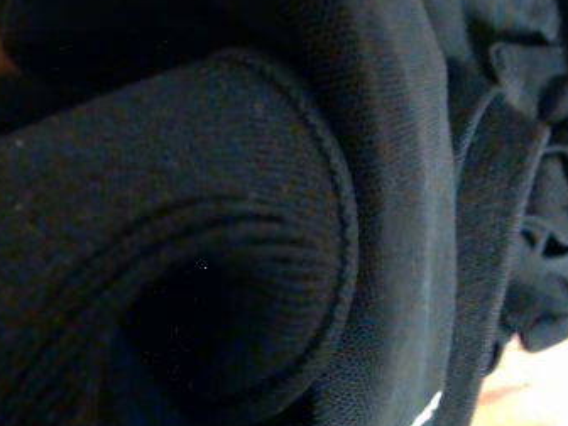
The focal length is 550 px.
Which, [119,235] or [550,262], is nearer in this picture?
[119,235]

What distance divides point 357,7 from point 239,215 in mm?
37

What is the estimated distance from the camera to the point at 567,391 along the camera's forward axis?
326 millimetres

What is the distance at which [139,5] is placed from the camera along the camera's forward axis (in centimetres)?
12.7

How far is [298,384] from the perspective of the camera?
0.077 m

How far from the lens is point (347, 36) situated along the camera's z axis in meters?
0.079

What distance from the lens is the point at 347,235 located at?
0.255 feet

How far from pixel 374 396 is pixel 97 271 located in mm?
55

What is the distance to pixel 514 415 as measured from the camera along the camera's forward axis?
12.30 inches

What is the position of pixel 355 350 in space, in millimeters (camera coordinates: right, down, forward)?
(10, 21, 87)

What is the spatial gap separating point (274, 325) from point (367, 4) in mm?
47

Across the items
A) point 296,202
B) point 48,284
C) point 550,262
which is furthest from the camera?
point 550,262

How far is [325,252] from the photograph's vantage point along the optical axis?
0.075m

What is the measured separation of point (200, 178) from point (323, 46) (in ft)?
0.098

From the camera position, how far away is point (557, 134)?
283 mm

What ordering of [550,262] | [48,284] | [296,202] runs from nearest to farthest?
1. [48,284]
2. [296,202]
3. [550,262]

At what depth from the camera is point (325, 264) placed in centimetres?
7.5

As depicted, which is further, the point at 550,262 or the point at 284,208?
the point at 550,262

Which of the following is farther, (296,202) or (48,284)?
(296,202)

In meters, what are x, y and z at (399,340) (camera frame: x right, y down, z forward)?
(0.018, 0.020, 0.091)

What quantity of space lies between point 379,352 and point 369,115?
0.119 feet

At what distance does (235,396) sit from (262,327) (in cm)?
1.0

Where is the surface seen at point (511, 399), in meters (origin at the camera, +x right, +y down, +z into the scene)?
(0.116, 0.097, 0.307)
